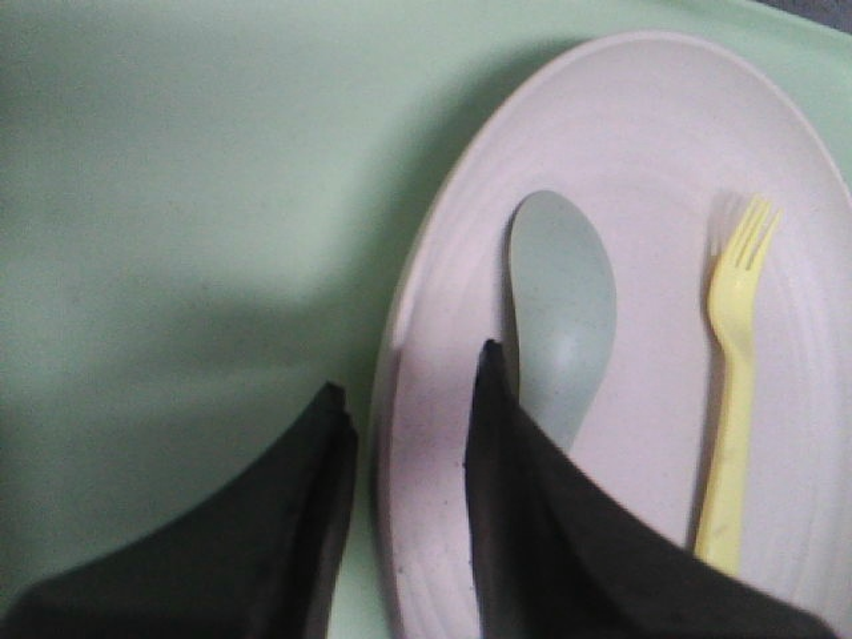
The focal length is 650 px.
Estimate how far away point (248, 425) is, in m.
0.136
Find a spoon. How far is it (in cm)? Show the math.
Location: (561, 272)
Edge pixels: (556, 194), (574, 438)
Apparent span = sqrt((574 - 556)**2 + (438 - 194)**2) = 245 px
Actual span ~ 6.6 cm
Distance = focal length * actual span / apparent span = 650 * 6.6 / 245 = 17.5 cm
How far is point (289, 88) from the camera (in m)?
0.145
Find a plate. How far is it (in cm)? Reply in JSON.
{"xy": [655, 129], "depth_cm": 20.4}
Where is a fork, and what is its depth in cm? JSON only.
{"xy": [738, 269], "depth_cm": 23.2}
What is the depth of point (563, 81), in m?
0.158
